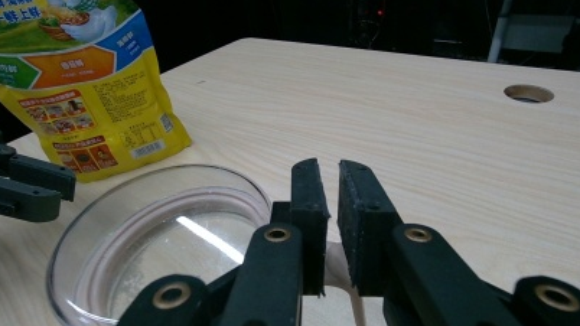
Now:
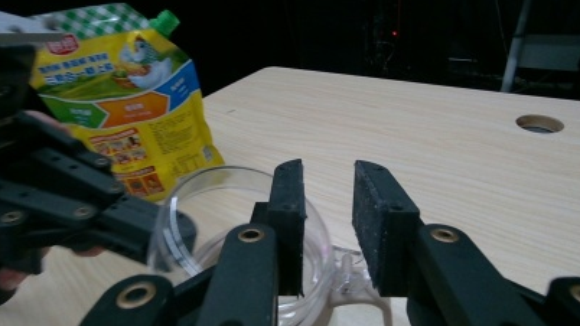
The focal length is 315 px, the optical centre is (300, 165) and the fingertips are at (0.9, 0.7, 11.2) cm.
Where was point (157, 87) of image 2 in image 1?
[100, 40]
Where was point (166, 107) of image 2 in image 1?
[113, 66]
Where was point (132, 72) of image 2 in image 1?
[65, 20]
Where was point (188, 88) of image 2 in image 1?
[139, 45]
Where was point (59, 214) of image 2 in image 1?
out of view
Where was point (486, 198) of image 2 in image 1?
[473, 169]
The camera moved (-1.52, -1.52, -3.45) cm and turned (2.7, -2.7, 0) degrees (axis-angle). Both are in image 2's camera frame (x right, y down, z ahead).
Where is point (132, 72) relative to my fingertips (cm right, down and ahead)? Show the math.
Match in image 1: (65, 20)
Lens distortion: small
Corrected for the turn = (65, 20) rotated by (-2.7, 2.7, 0) degrees = (92, 42)
Disparity in x = 92 − 132 = -40 px
Pixels from centre = 92 − 300 = -208 px
Depth = (focal length × move right − pixels from centre × move ahead) ÷ disparity = (315 × (-1.52) − (-208) × (-3.45)) ÷ (-40) = (-478.8 − 717.6) ÷ (-40) = -1196.4 ÷ (-40) = 29.9 cm
Right of the camera ≈ -16.1 cm
Down from the camera ≈ -9.0 cm
From the fingertips = (right, down, depth) − fingertips = (-16.1, -9.0, 29.9) − (0.9, 0.7, 11.2) = (-17.0, -9.7, 18.7) cm
Between the fingers? no
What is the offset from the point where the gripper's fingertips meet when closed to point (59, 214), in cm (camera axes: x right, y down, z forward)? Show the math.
Match in image 1: out of view, so can't triangulate
Depth ≈ 12.6 cm
Right of the camera ≈ -9.8 cm
Down from the camera ≈ 2.0 cm
From the fingertips = (right, down, depth) − fingertips = (-9.8, 2.0, 12.6) − (0.9, 0.7, 11.2) = (-10.7, 1.3, 1.4) cm
Between the fingers? no
